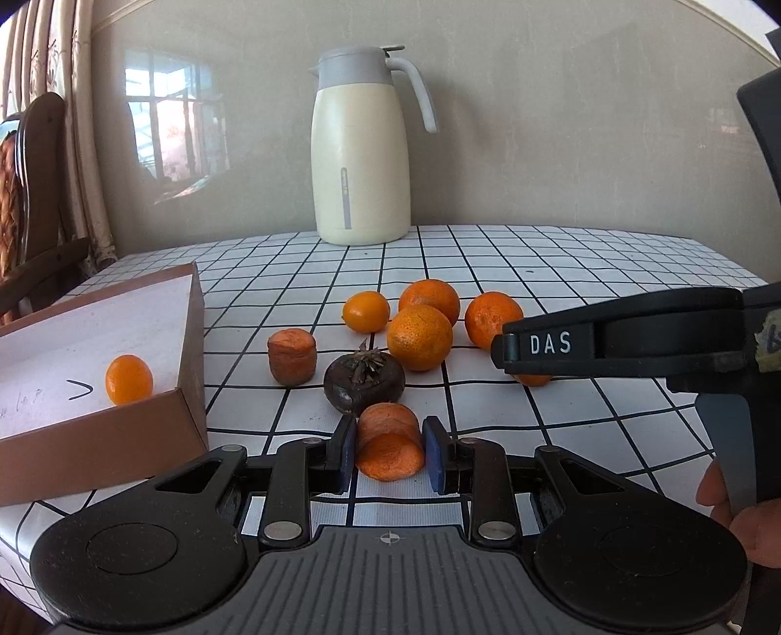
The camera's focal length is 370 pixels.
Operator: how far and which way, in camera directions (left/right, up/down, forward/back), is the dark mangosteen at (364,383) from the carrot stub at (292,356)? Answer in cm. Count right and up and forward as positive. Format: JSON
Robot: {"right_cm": 4.4, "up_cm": -1.2, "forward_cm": -2.6}
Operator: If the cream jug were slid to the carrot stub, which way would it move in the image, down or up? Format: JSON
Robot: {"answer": "down"}
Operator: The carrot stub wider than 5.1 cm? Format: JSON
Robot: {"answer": false}
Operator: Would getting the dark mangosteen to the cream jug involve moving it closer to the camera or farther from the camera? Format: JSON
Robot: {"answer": "farther"}
